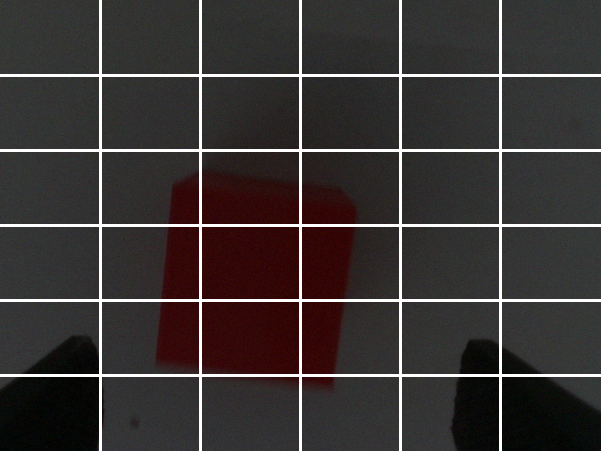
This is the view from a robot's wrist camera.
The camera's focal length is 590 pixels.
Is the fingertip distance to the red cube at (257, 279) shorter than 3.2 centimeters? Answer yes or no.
No.
